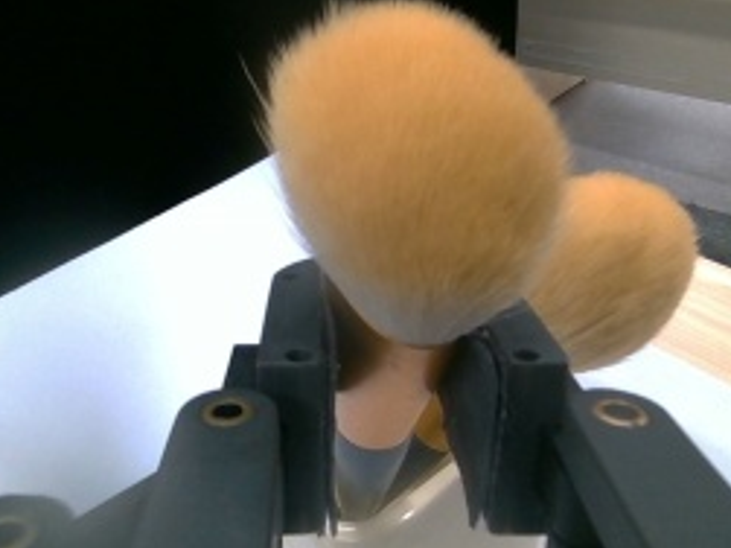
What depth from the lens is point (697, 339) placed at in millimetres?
347

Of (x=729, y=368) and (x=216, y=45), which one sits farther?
(x=216, y=45)

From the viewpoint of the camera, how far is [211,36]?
1009mm

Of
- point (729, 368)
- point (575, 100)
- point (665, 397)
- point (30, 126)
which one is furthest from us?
point (575, 100)

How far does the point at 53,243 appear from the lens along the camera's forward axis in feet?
3.27

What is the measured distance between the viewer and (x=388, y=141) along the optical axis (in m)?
0.06

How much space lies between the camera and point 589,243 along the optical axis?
0.13 m

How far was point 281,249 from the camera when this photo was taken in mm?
442

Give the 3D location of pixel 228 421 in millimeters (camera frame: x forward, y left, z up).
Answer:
(68, 15, -16)

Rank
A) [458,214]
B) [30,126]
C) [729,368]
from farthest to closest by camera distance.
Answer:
1. [30,126]
2. [729,368]
3. [458,214]

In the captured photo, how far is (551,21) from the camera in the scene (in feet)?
4.92

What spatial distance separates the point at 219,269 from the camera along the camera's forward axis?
436 mm

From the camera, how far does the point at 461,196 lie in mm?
63

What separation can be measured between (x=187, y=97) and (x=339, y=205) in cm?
104.4

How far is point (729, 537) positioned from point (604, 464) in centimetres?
1.2

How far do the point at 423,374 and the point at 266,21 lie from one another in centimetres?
106.4

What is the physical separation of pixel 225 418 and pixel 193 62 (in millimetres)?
1038

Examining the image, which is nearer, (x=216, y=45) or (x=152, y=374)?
(x=152, y=374)

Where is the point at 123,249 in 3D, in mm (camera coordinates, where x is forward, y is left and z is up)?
(481, 188, 19)

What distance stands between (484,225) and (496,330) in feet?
0.07

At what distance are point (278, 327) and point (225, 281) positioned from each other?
351 mm

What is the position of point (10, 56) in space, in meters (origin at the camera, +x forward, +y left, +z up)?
(0.861, 0.503, 0.307)

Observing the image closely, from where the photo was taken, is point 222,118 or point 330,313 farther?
point 222,118
